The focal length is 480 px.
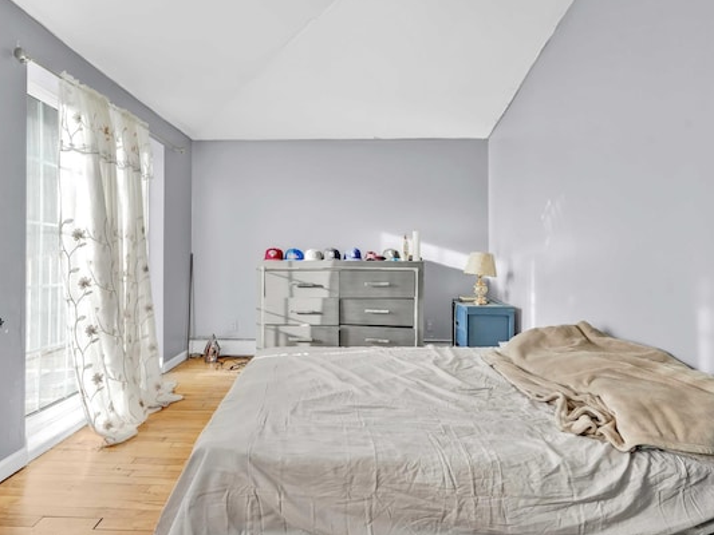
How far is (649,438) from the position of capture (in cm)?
132

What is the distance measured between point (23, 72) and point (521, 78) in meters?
3.30

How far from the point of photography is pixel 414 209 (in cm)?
480

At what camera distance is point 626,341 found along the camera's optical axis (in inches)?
87.2

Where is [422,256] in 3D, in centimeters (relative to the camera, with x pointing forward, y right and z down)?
(483, 65, -11)

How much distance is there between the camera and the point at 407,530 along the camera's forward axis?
1218mm

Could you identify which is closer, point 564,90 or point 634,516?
point 634,516

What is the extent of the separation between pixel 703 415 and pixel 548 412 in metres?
0.42

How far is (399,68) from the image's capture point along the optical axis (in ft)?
12.4

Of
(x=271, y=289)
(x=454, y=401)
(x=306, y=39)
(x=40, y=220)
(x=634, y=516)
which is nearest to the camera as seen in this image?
(x=634, y=516)

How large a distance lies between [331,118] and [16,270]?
2.94 metres

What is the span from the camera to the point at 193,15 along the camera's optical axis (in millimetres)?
2735

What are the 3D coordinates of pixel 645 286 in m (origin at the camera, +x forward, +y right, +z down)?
(2.19, 1.26, 0.09)

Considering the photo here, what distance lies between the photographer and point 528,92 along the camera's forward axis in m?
3.67

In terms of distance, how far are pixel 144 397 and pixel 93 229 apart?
119 cm

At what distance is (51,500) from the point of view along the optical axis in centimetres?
199

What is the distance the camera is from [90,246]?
2629 millimetres

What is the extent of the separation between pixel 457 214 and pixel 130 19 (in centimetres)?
328

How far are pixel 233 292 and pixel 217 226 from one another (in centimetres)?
69

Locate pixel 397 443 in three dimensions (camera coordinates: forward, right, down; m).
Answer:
(1.33, 0.11, 0.48)

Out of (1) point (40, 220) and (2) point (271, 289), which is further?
(2) point (271, 289)

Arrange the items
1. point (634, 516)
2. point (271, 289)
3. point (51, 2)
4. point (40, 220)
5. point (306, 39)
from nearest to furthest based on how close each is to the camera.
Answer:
point (634, 516), point (51, 2), point (40, 220), point (306, 39), point (271, 289)

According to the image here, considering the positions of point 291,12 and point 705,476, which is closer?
point 705,476
